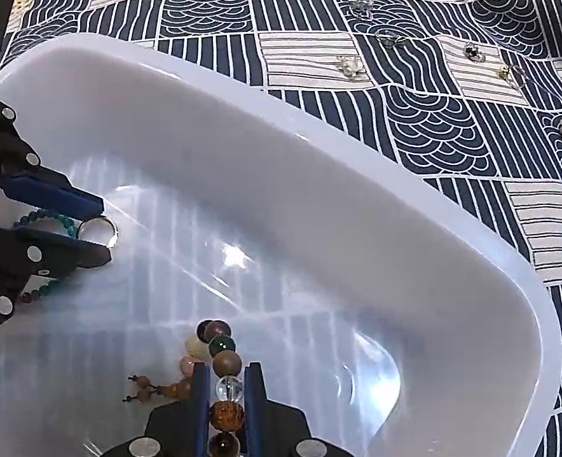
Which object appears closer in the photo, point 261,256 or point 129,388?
point 129,388

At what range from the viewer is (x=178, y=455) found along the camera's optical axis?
0.231ft

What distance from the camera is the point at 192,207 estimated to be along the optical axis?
0.20 m

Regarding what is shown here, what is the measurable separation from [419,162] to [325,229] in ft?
0.34

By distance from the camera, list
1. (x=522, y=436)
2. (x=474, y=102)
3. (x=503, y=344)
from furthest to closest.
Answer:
(x=474, y=102), (x=503, y=344), (x=522, y=436)

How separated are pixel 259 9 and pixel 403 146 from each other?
0.17 meters

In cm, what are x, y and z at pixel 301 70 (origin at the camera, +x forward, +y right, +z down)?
(25.5, 1.6, -10.9)

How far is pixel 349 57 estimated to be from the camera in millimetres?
268

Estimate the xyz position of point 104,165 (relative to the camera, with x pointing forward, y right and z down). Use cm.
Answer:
(21.0, -10.1, -3.9)

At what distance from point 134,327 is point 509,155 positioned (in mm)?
261

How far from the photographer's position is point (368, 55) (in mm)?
272

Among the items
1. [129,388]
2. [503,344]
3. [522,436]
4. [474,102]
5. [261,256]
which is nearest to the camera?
[522,436]

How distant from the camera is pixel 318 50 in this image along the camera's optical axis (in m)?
0.27

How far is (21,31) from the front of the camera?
279 millimetres

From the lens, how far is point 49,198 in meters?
0.16

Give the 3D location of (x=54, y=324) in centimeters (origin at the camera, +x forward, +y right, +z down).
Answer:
(16.7, -11.2, 4.7)

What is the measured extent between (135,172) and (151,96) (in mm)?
60

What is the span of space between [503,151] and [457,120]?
0.129 ft

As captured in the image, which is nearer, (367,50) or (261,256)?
(261,256)

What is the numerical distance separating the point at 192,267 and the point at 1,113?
12.0 cm

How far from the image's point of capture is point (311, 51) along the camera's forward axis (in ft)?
0.88

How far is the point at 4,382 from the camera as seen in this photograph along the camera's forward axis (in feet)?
0.50

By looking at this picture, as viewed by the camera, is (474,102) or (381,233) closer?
(381,233)
